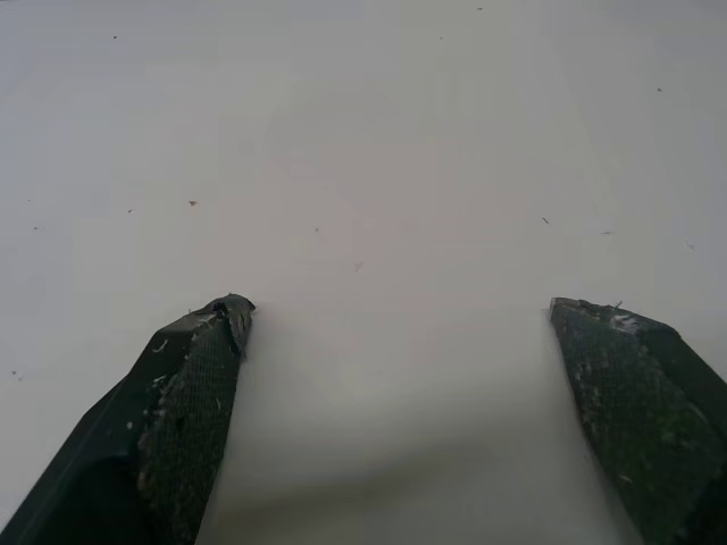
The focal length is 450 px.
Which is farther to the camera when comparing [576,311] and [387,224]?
[387,224]

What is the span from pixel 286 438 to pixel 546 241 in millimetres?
79

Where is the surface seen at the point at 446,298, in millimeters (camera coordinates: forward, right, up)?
(107, 20, -5)

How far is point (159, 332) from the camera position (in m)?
0.077

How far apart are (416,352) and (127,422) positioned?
59mm

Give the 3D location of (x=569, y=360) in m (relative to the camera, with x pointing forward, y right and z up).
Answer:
(0.095, 0.044, -0.018)

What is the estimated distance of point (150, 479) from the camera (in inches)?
2.39

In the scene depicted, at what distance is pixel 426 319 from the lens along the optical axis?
104mm

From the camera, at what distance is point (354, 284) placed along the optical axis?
110 mm

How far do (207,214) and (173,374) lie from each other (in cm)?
6.5

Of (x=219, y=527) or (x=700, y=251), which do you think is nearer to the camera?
(x=219, y=527)

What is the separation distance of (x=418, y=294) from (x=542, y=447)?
0.042m

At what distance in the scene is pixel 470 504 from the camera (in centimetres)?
8.5

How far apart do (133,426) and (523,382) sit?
7.5cm

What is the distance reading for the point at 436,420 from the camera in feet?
0.304

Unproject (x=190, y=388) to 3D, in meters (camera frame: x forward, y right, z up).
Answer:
(0.073, -0.028, -0.018)

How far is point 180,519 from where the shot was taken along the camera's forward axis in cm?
6.7

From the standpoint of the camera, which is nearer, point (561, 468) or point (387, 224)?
point (561, 468)

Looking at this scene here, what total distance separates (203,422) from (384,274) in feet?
0.177

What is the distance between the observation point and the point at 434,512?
8.4cm

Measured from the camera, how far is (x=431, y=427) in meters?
0.092
